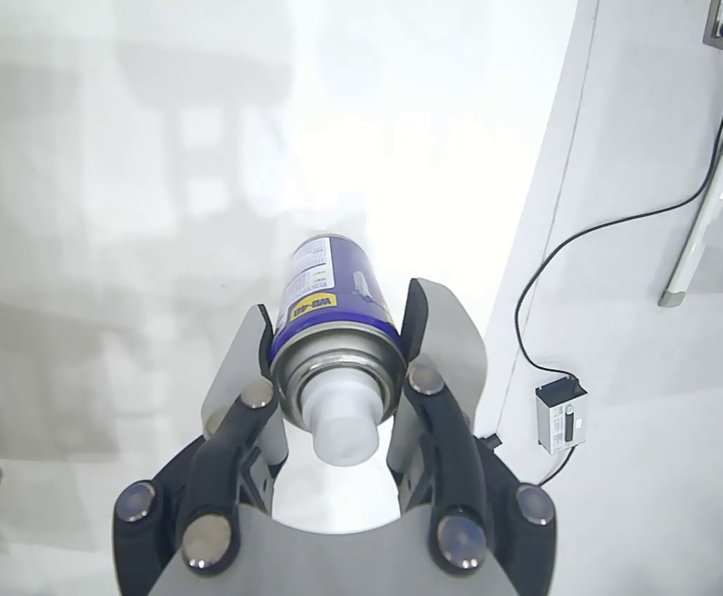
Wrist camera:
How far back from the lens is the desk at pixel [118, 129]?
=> About 14.4 centimetres.
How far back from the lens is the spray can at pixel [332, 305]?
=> About 10.0 centimetres.
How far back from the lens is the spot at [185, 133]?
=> About 14.9 centimetres.
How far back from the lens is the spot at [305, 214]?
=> About 17.7 centimetres.
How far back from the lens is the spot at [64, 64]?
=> About 12.8 centimetres.
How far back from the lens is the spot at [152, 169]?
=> About 15.4 centimetres.
